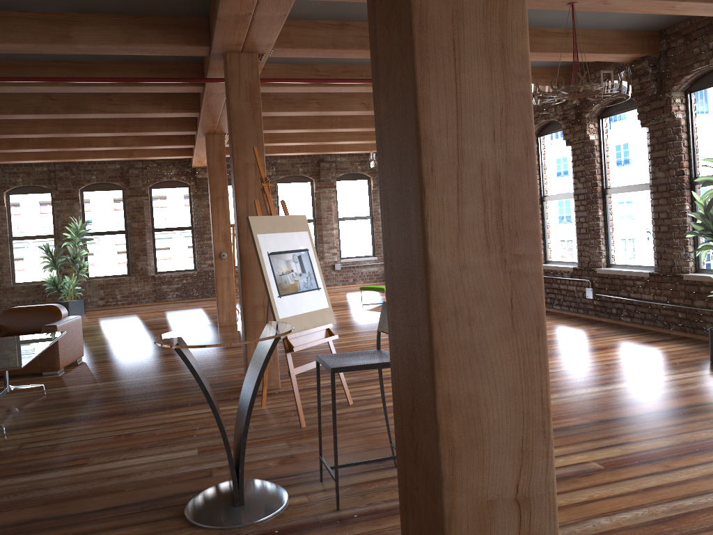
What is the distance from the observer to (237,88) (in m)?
5.57

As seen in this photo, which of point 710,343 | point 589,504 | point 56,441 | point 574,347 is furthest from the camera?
point 574,347

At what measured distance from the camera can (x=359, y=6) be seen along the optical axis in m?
5.49

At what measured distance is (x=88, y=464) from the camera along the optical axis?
13.1ft

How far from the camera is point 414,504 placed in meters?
1.51

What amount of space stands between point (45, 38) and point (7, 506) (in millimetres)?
3645

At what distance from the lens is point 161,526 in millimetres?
3066

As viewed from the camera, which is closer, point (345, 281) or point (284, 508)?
point (284, 508)

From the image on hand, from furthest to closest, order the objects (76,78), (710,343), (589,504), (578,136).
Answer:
(578,136) > (76,78) > (710,343) > (589,504)

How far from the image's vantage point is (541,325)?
1415mm

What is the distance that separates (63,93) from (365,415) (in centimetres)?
589

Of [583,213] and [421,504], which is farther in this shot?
[583,213]

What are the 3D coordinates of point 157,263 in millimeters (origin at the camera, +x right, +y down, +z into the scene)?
(-4617, 573, 14325)

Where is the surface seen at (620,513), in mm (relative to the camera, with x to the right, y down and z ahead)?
(1240, 1289, 2894)

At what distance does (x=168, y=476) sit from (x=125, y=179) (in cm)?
1136

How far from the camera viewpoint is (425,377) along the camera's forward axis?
4.54 ft

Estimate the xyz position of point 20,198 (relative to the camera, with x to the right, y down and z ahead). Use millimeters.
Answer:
(-7387, -897, 13562)

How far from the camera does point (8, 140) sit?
10314 mm

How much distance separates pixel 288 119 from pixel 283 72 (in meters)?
2.99

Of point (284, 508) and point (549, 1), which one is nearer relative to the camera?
point (284, 508)

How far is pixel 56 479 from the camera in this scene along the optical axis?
379 cm

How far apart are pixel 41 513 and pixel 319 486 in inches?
58.9

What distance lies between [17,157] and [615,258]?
10.6m
